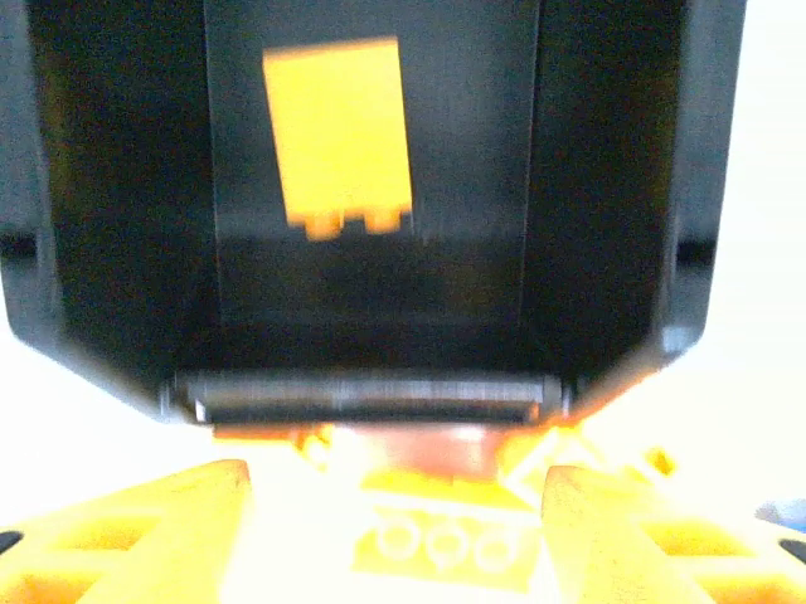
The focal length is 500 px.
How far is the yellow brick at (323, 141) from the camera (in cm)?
12.4
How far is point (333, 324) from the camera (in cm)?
16.3
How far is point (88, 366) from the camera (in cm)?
9.5
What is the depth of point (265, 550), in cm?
18.2
